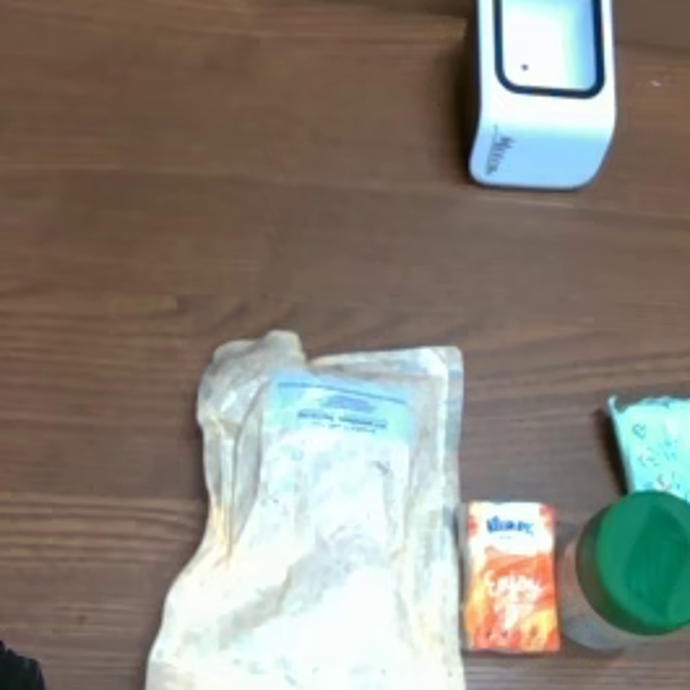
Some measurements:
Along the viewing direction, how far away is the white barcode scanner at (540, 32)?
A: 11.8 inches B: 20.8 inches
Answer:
B: 20.8 inches
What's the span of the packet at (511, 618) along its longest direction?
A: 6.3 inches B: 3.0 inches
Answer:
B: 3.0 inches
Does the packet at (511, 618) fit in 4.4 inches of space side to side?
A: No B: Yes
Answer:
B: Yes
